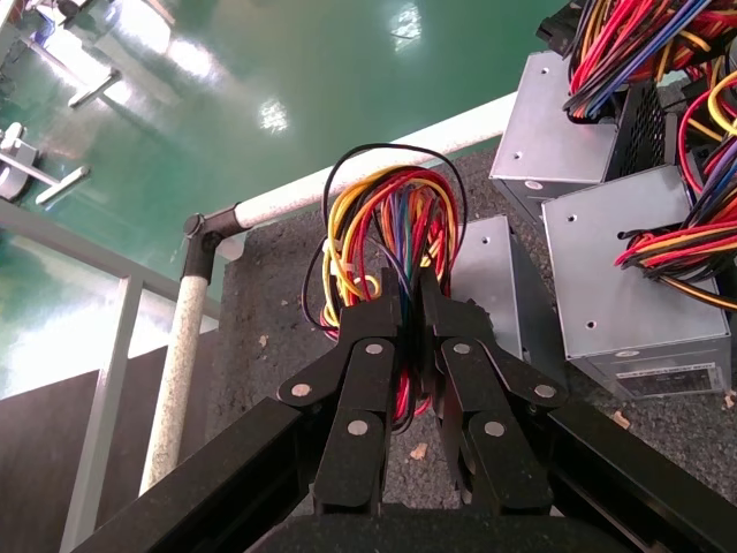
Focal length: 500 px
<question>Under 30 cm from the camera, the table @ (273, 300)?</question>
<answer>nope</answer>
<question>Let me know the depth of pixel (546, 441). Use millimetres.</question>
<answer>103 mm</answer>
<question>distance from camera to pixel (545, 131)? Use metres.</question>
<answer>0.276 m</answer>
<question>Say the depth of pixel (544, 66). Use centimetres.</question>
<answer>29.0 cm</answer>
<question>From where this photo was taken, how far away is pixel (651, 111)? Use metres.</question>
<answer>0.294 m</answer>
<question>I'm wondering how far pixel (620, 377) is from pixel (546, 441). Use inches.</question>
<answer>7.6 in</answer>
